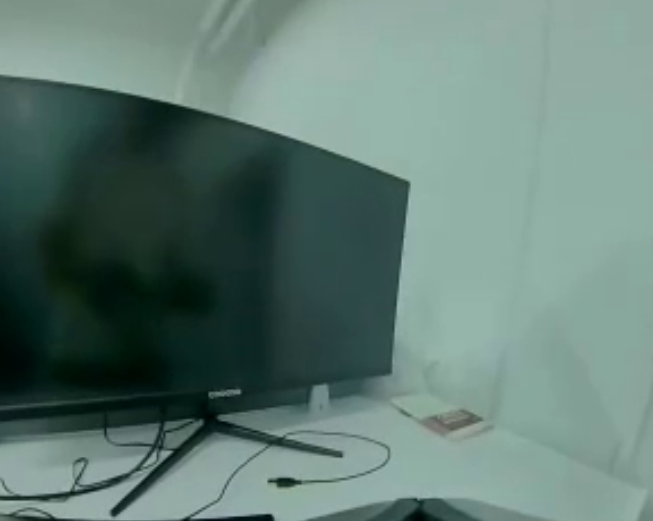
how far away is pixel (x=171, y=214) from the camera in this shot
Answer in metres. Roughly 0.398 m.
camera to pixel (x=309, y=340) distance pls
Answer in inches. Around 19.8 in.
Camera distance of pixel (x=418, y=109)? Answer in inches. I'd say 39.4 in.
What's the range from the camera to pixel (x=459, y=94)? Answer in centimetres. 87.2 cm or so.
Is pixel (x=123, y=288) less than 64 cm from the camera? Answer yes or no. yes
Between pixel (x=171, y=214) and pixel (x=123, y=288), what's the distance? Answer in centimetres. 9.7 cm
